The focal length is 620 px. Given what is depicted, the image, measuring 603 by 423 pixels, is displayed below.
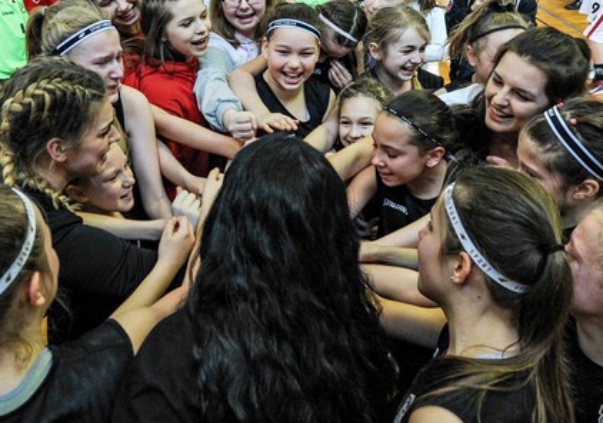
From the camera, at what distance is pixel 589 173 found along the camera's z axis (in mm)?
1807

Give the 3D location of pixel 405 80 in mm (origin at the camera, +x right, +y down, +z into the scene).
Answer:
(445, -571, 2684)

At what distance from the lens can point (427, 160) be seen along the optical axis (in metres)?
2.04

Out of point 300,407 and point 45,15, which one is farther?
point 45,15

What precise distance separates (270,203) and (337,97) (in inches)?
57.6

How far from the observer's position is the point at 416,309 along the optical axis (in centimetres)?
167

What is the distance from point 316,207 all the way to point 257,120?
4.04ft

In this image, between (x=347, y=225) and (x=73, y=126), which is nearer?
(x=347, y=225)

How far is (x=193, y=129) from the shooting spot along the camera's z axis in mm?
2270

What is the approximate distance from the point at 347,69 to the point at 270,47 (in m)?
0.49

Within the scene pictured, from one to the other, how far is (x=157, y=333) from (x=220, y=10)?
83.9 inches

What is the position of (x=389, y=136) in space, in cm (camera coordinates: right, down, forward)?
(28, -24, 199)

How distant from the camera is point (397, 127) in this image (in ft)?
6.46

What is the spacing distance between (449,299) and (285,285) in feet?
1.36

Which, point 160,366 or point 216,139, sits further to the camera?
point 216,139

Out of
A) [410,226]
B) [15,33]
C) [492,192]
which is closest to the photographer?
[492,192]

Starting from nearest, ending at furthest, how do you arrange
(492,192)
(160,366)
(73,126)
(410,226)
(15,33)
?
(160,366) < (492,192) < (73,126) < (410,226) < (15,33)

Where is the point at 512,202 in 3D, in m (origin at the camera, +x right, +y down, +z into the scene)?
(0.42, -0.02, 1.28)

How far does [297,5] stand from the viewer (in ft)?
8.22

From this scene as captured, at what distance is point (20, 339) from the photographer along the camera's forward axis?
1.12 metres

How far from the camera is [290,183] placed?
109 cm

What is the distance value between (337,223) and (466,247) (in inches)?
11.3

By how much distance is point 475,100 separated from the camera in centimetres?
242
